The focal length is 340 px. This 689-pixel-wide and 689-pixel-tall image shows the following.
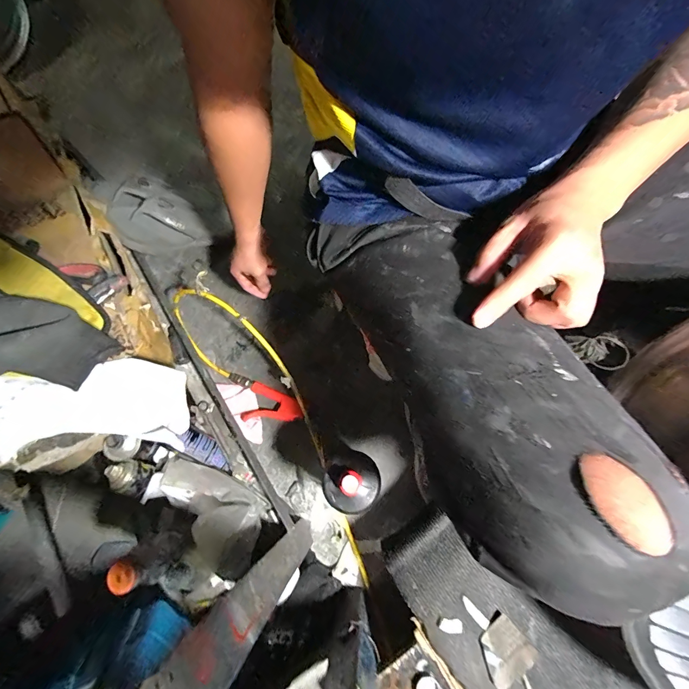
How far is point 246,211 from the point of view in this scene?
519 mm

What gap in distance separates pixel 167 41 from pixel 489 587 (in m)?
1.682

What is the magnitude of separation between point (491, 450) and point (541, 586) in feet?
0.265

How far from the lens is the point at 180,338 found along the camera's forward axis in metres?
0.650

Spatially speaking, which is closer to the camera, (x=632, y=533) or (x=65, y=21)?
(x=632, y=533)

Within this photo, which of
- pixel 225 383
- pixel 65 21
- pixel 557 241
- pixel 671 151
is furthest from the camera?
pixel 65 21

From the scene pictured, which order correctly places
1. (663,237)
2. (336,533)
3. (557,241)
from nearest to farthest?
(557,241) → (663,237) → (336,533)

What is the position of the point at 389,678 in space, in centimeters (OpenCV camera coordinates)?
(5.9, 44.0, 44.8)

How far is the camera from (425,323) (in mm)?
285

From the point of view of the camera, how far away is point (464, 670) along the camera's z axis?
0.425m

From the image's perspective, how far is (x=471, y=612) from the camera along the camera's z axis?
45.0 centimetres

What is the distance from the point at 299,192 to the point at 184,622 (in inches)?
37.83

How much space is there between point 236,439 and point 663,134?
2.171 ft

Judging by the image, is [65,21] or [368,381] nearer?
[368,381]

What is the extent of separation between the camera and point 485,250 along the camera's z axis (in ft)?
0.930

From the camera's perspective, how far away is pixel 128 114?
50.08 inches

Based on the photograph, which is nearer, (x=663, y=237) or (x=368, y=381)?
(x=663, y=237)

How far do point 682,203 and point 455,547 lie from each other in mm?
492

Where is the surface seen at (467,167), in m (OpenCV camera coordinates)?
(0.113, -0.162, 0.313)

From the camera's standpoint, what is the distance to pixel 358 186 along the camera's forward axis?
0.373 meters

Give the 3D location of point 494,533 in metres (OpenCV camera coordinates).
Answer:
(0.102, 0.128, 0.232)

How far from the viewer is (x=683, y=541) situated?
0.176 m

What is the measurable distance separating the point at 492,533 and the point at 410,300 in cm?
18.7
